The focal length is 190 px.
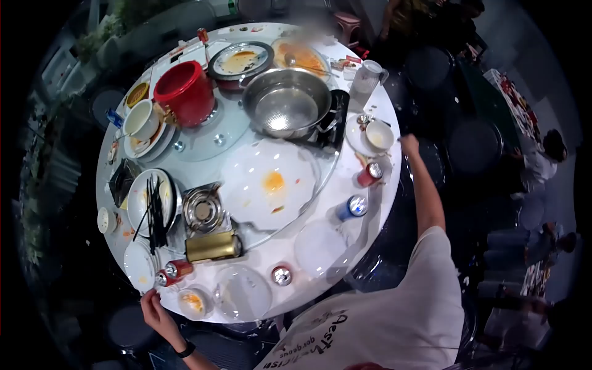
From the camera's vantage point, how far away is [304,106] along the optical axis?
0.615m

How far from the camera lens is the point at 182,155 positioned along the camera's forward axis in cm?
69.7

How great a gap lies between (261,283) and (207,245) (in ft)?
0.725

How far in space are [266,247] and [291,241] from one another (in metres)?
0.089

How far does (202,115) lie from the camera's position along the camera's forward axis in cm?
70.2

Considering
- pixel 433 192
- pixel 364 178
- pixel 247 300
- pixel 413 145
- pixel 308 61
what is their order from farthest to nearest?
pixel 308 61
pixel 364 178
pixel 247 300
pixel 413 145
pixel 433 192

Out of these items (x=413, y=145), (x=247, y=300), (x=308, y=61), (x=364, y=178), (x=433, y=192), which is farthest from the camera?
(x=308, y=61)

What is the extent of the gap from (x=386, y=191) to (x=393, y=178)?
6.5cm

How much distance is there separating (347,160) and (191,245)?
25.04 inches

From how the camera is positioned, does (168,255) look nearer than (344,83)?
Yes

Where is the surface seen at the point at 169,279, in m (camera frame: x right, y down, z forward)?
(-0.447, 0.305, 0.474)

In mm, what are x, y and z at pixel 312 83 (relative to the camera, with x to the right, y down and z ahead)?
(40, -367, 574)

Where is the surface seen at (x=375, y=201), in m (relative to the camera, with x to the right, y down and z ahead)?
(0.281, 0.041, 0.674)

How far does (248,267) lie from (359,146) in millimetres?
620

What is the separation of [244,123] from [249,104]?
16.8cm

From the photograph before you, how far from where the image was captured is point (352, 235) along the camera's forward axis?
2.105 feet

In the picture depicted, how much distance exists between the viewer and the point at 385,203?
67.6 cm

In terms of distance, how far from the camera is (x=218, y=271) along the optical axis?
23.04 inches

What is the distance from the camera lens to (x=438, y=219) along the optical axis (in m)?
0.330

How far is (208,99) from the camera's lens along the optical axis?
631 millimetres

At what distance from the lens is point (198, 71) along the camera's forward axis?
0.503m

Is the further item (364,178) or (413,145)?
(364,178)

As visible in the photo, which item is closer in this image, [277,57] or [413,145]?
[413,145]
